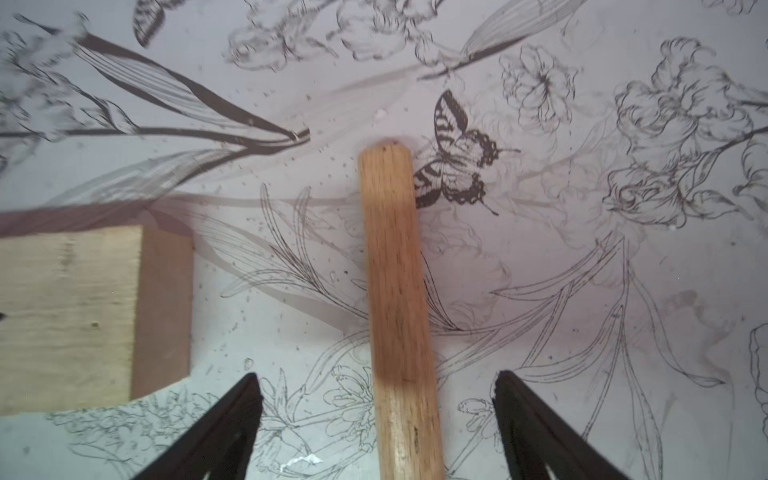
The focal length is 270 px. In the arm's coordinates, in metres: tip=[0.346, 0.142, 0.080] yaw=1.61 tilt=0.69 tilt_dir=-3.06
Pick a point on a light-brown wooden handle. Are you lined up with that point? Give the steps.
Light-brown wooden handle: at (401, 344)
Going straight down, the gripper lands at: (381, 360)
Error right in the picture ≈ 0.010 m
Error up in the picture ≈ 0.009 m
Picture right, in the arm's axes = (cos(yaw), sin(yaw)) = (cos(1.61), sin(1.61)) = (-0.039, 0.999)
Picture up, in the arm's axes = (-sin(yaw), cos(yaw)) = (-0.999, -0.039)
Move = error right × picture right + error up × picture up = 0.010 × (-0.039, 0.999) + 0.009 × (-0.999, -0.039) = (-0.009, 0.010) m
New position = tip + move = (0.346, 0.142) + (-0.009, 0.010) = (0.337, 0.152) m
Distance to move = √((-0.009)² + 0.010²) = 0.013 m
Lined up (within 0.02 m)? 0.013 < 0.02, so yes
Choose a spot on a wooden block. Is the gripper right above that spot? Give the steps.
Wooden block: at (97, 291)
Going straight down, the gripper lands at: (381, 360)
Error right in the picture ≈ -0.140 m
Error up in the picture ≈ 0.033 m
Picture right, in the arm's axes = (cos(yaw), sin(yaw)) = (cos(1.61), sin(1.61)) = (-0.039, 0.999)
Picture up, in the arm's axes = (-sin(yaw), cos(yaw)) = (-0.999, -0.039)
Move = error right × picture right + error up × picture up = -0.140 × (-0.039, 0.999) + 0.033 × (-0.999, -0.039) = (-0.028, -0.141) m
New position = tip + move = (0.346, 0.142) + (-0.028, -0.141) = (0.318, 0.001) m
Distance to move = √((-0.028)² + (-0.141)²) = 0.144 m
Lined up (within 0.02 m)? 0.144 ≥ 0.02, so no
